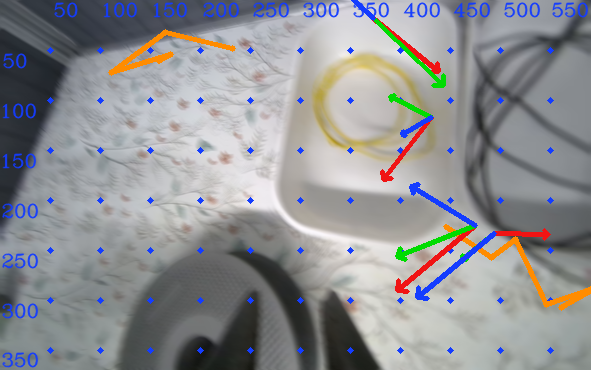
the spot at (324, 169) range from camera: 29.2 centimeters
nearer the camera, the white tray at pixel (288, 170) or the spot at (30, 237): The white tray at pixel (288, 170)
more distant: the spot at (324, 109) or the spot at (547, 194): The spot at (324, 109)
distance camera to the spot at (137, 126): 42.1 centimeters
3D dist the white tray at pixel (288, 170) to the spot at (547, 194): 24.7 centimeters
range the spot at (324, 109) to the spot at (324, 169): 7.7 centimeters
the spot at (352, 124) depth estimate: 29.3 centimeters
